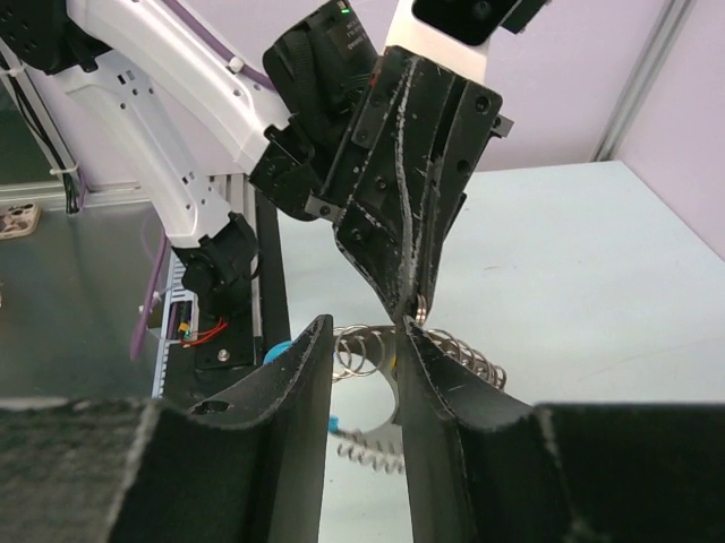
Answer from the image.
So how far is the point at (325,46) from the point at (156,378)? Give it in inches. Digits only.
17.4
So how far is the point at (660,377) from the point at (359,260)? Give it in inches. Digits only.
20.6
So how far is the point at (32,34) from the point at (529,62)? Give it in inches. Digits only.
28.2
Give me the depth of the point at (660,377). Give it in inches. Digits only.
21.9
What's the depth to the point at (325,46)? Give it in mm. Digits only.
272
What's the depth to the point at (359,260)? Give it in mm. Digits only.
221
